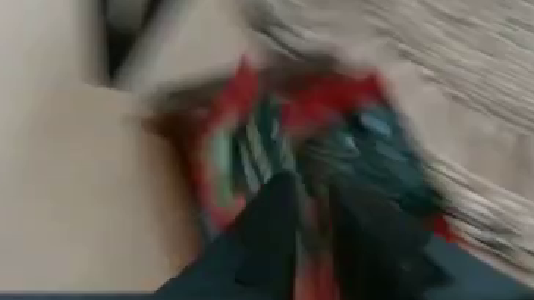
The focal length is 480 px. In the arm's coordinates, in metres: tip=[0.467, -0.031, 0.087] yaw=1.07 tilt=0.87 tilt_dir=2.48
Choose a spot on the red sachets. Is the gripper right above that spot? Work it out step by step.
Red sachets: at (273, 149)
Spot straight below the gripper: (241, 272)
Offset right in the image ≈ 0.001 m
Offset up in the image ≈ 0.028 m
Image right, in the arm's axes = (cos(yaw), sin(yaw)) = (cos(1.07), sin(1.07)) = (0.480, 0.877)
Image up, in the arm's axes = (-sin(yaw), cos(yaw)) = (-0.877, 0.480)
Move = offset right × image right + offset up × image up = 0.001 × (0.480, 0.877) + 0.028 × (-0.877, 0.480) = (-0.024, 0.014) m
New position = tip + move = (0.467, -0.031) + (-0.024, 0.014) = (0.443, -0.017) m
Length of the move = √((-0.024)² + 0.014²) = 0.028 m
Lined up (within 0.02 m)? 0.028 ≥ 0.02, so no
